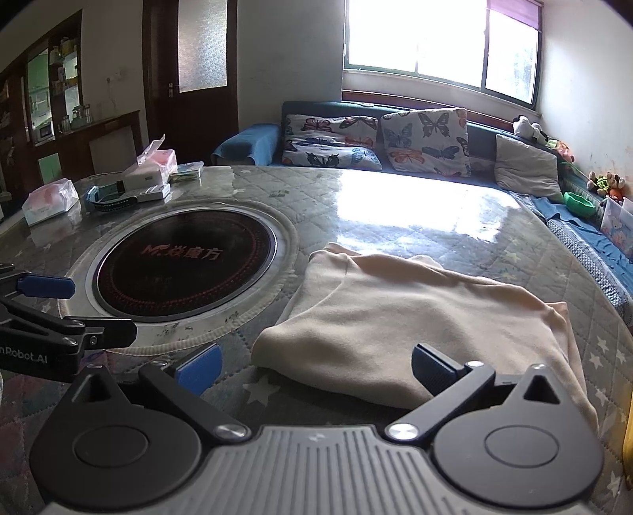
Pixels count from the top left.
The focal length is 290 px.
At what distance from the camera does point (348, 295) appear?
About 23.8 cm.
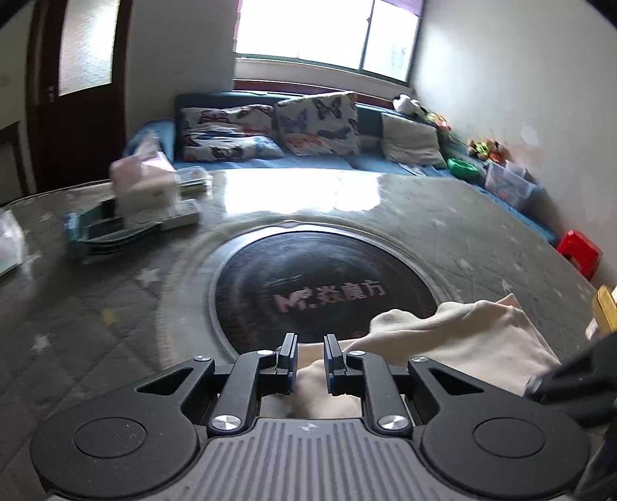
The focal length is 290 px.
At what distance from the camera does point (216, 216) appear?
About 35.0 cm.
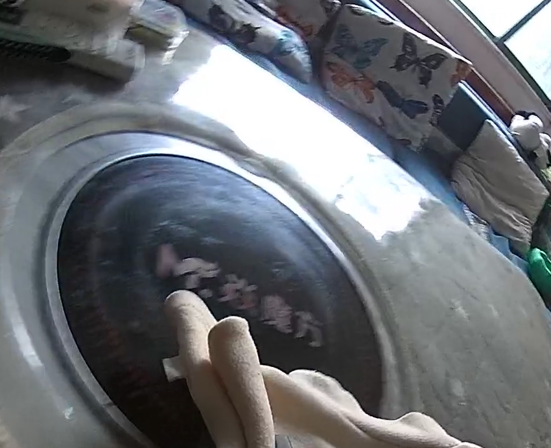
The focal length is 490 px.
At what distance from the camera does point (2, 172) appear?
About 21.6 cm.
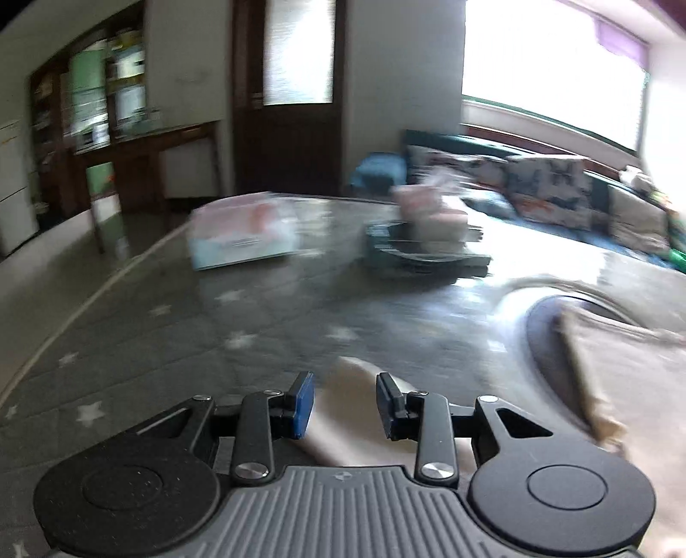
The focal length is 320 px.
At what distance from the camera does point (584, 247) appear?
About 48.6 cm.
